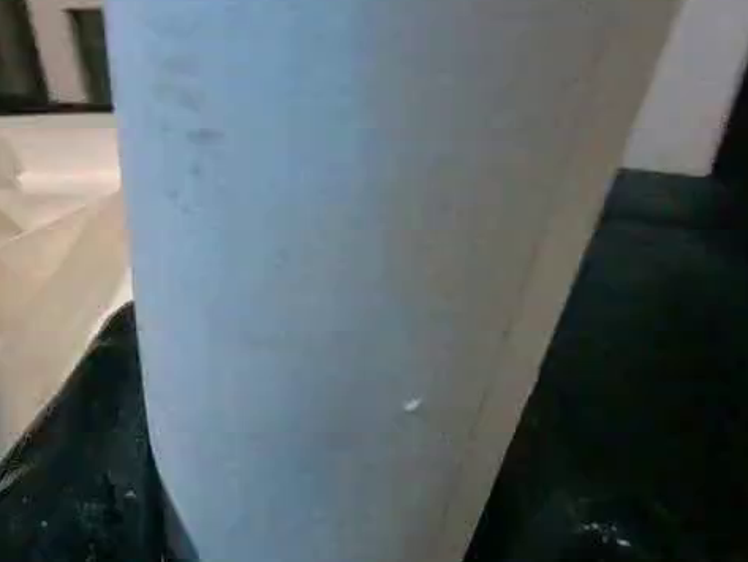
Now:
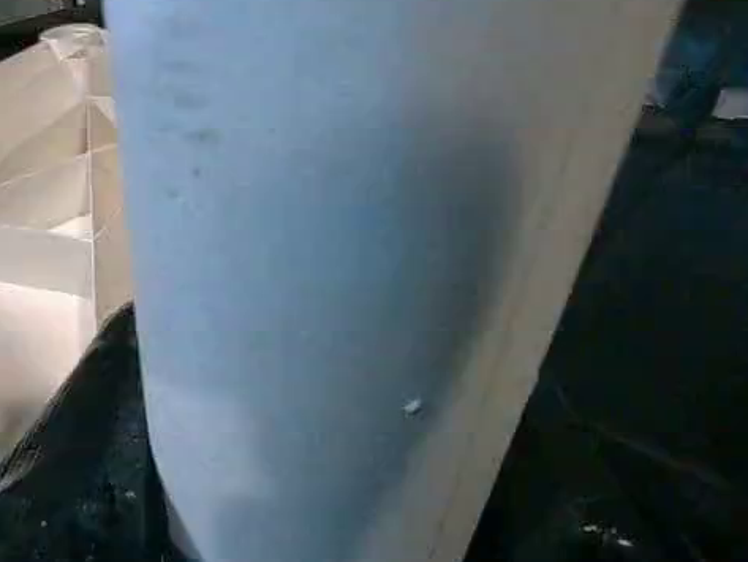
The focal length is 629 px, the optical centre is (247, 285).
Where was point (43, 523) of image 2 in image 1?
on the gripper
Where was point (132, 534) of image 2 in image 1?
on the gripper
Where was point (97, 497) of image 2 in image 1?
on the gripper
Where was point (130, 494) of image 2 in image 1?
on the gripper
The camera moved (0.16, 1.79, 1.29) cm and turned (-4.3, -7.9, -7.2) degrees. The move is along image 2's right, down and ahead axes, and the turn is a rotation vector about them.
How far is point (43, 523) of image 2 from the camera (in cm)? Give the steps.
Match in image 1: it moves with the camera, so can't triangulate
Depth by eye ≈ 5.8 cm
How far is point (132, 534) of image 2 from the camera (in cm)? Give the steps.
Match in image 1: it moves with the camera, so can't triangulate
Depth by eye ≈ 6.6 cm
